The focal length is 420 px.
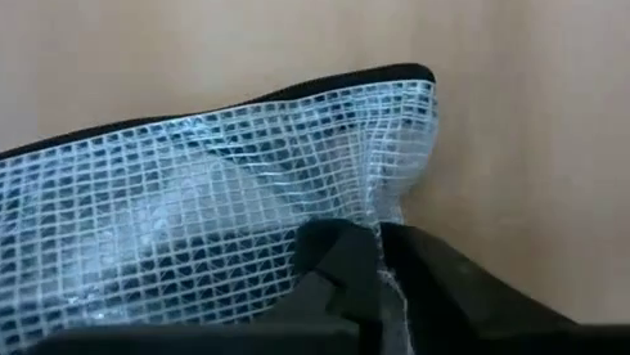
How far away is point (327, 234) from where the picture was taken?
0.342 ft

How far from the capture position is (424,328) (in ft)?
0.262

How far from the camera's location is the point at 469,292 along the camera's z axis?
6.6 centimetres

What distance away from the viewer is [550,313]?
60mm

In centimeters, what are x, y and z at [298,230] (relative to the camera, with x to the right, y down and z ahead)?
(-0.4, 1.4, 11.0)

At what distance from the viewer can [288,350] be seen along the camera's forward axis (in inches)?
1.39

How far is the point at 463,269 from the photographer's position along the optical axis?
0.075m

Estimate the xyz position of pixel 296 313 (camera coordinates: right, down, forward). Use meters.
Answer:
(-0.003, 0.020, 0.062)

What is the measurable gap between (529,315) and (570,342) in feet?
0.080

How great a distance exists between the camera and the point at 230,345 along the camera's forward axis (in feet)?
0.117

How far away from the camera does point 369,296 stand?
0.220 feet

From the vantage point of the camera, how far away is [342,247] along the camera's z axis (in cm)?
8.6

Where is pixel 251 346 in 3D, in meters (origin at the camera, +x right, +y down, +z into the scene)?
(-0.005, 0.014, 0.036)

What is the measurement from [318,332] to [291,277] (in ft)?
0.244
